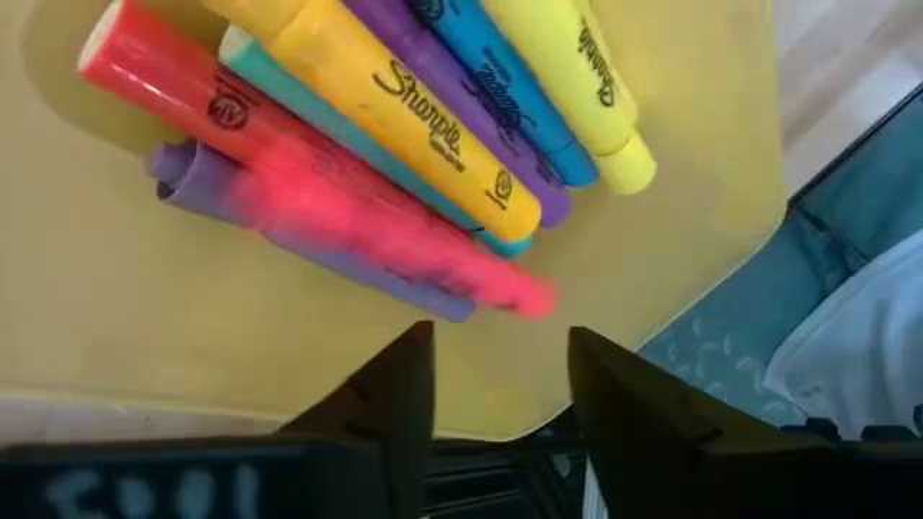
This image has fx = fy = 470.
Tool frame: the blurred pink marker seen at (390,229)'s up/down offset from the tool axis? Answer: Offset is 0.020 metres up.
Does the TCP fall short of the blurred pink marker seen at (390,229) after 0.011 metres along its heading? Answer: Yes.
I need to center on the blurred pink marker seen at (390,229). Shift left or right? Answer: From what I can see, left.
